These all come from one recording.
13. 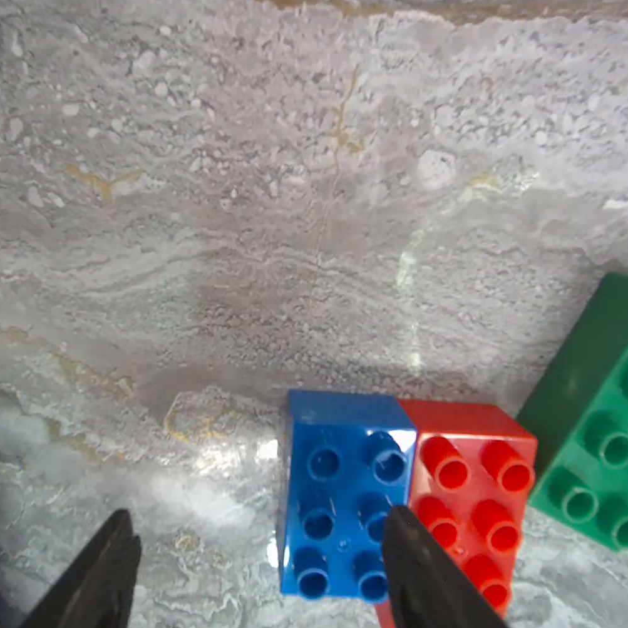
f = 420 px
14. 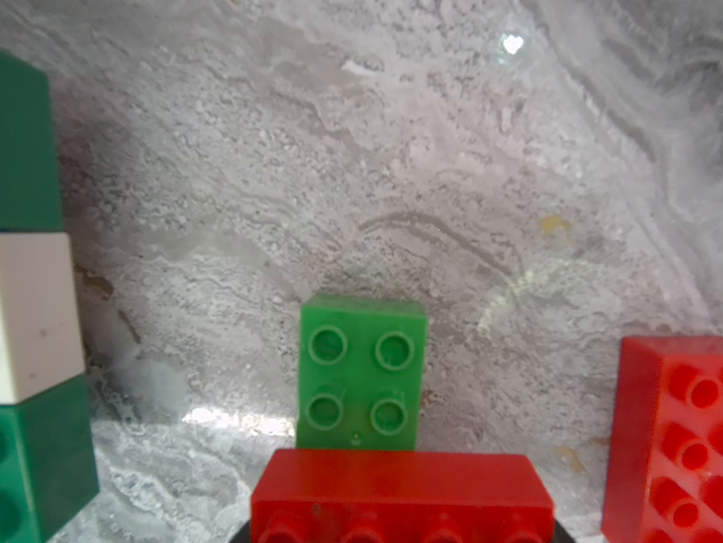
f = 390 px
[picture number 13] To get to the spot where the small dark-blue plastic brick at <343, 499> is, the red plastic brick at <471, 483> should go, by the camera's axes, 3.4 centimetres to the left, 0.3 centimetres down and 0.1 centimetres back.
